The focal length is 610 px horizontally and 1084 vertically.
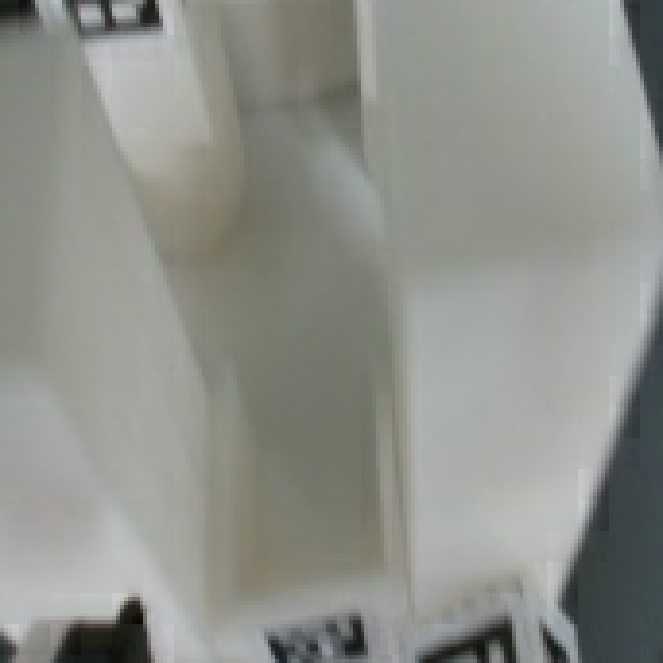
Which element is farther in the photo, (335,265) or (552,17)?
(335,265)

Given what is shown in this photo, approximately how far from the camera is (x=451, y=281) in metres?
0.07

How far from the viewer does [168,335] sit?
111mm

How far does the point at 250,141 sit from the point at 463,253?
125 mm

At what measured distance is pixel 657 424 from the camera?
21.9 cm

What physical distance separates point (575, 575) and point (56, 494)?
0.20 metres

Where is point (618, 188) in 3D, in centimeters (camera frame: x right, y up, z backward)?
(3.3, 0.9, -6.8)

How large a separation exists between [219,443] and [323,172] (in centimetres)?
6.7

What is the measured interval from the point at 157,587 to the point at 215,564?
0.066 ft

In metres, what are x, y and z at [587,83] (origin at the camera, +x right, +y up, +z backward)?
(0.031, 0.017, -0.073)

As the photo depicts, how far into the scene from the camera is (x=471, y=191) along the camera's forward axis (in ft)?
0.23

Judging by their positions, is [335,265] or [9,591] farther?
[335,265]

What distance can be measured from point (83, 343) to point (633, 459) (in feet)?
0.67

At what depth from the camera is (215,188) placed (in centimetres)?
16.5

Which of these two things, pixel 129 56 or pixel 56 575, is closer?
pixel 56 575

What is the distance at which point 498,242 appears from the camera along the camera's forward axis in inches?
2.69

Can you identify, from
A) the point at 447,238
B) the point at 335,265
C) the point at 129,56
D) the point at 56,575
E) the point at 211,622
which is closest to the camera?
the point at 447,238

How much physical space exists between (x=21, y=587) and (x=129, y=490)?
2.4 centimetres

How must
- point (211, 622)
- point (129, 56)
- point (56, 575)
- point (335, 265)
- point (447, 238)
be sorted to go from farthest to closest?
point (335, 265) → point (129, 56) → point (211, 622) → point (56, 575) → point (447, 238)

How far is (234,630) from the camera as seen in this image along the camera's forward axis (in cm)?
12.1

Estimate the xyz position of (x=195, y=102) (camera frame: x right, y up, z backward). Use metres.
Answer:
(-0.032, 0.031, -0.149)

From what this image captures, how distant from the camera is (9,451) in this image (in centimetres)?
8.0

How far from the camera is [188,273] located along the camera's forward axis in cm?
17.4
